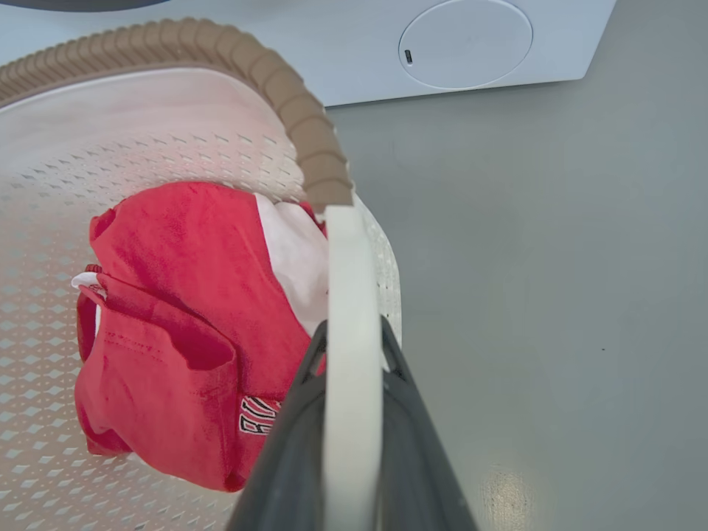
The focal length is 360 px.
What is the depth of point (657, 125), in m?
0.307
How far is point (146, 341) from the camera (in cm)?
18.0
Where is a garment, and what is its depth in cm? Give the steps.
Location: (194, 340)
Endpoints: (148, 463), (232, 189)
Size in pixels = √((232 − 148)² + (463 − 189)²) = 287 px
True size ≈ 14.5 cm
Distance from the camera = focal length × true size ÷ size in pixels = 360 × 14.5 ÷ 287 = 18.2 cm
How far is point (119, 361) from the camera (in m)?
0.187
